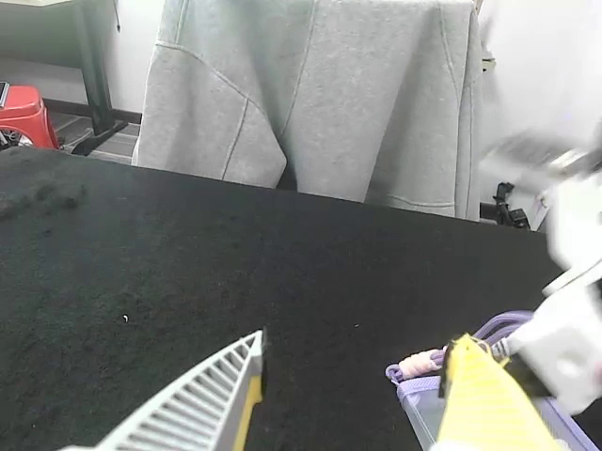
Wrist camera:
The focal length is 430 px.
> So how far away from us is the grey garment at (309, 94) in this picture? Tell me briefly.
Along the camera's viewing axis, the grey garment at (309, 94) is 656 mm out.
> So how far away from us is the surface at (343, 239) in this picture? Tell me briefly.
Along the camera's viewing axis, the surface at (343, 239) is 484 mm out.
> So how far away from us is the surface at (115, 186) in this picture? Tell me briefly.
Along the camera's viewing axis, the surface at (115, 186) is 515 mm out.
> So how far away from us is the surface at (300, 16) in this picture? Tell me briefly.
Along the camera's viewing axis, the surface at (300, 16) is 608 mm out.
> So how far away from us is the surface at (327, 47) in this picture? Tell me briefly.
Along the camera's viewing axis, the surface at (327, 47) is 626 mm out.
